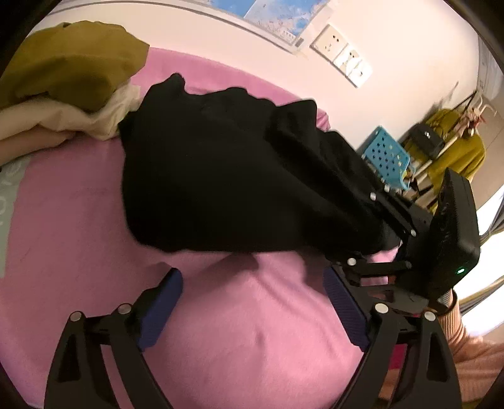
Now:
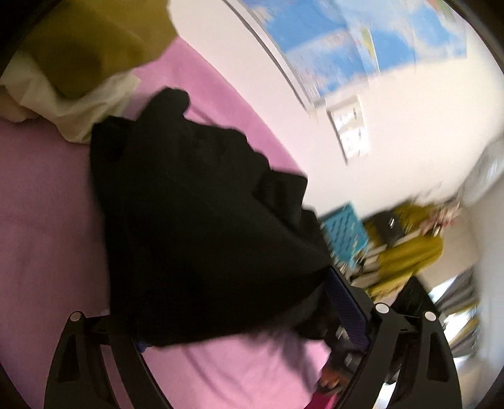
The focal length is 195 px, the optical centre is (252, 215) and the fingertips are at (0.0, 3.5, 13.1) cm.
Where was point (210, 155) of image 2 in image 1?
[216, 111]
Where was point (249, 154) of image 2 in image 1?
[253, 100]
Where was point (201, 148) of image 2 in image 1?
[207, 109]
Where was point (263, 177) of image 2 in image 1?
[273, 114]
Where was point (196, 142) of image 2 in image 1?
[201, 106]
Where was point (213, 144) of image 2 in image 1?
[217, 103]
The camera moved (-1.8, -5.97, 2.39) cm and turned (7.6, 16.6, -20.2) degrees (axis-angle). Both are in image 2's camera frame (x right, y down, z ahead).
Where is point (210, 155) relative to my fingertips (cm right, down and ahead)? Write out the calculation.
Same point in image 1: (216, 111)
Lens distortion: too large to triangulate
Depth by eye: about 17.9 cm
Right of the camera: about -4.1 cm
Down from the camera: about -5.8 cm
Offset = (right, down, depth) - fingertips = (-4.1, -5.8, 17.9) - (0.0, 3.5, 13.1) = (-4.1, -9.3, 4.8) cm
Between the fingers? no
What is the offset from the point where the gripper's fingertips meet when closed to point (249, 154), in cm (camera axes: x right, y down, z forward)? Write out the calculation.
Same point in image 1: (253, 100)
Lens distortion: too large to triangulate
Depth by eye: about 22.5 cm
Right of the camera: about -0.3 cm
Down from the camera: about -7.4 cm
Offset = (right, down, depth) - fingertips = (-0.3, -7.4, 22.5) - (0.0, 3.5, 13.1) = (-0.3, -10.9, 9.4) cm
Between the fingers? no
